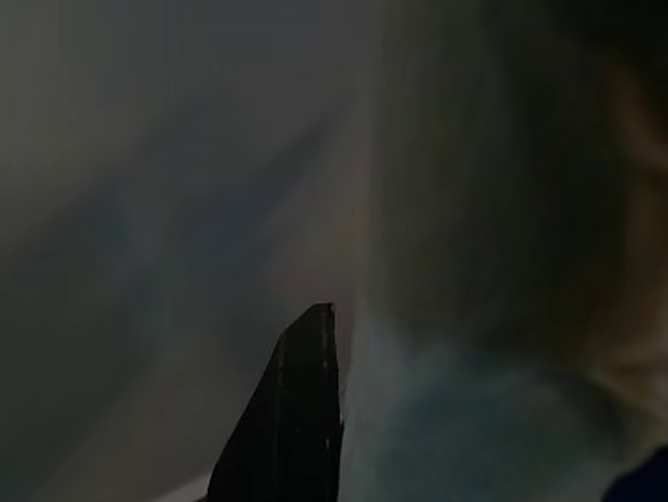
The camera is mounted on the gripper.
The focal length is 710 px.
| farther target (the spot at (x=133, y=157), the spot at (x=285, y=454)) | the spot at (x=133, y=157) |
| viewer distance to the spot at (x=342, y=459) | 6.7 centimetres |
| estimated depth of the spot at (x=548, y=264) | 5.3 centimetres |
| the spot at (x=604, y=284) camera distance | 5.2 centimetres |
